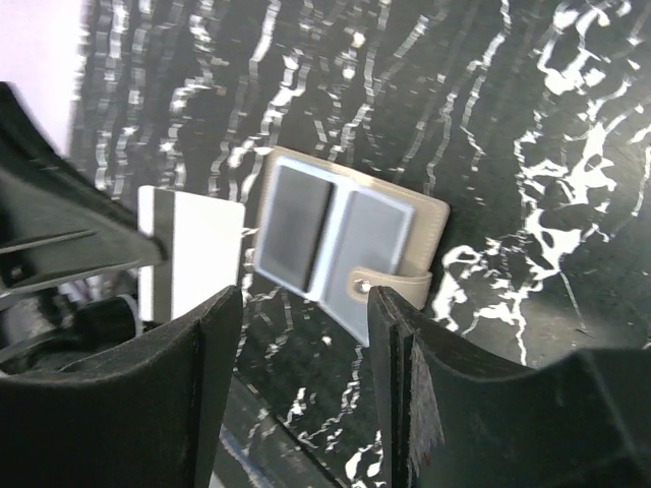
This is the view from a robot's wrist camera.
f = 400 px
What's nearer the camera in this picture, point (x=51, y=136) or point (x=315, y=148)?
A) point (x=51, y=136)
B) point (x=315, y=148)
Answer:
B)
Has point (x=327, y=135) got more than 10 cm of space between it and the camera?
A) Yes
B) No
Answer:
A)
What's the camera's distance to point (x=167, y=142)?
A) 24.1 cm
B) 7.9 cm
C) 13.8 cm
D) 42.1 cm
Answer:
D)
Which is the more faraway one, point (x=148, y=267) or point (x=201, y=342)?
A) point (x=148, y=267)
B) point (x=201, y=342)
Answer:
A)
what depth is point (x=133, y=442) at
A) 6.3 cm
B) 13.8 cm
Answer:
A)
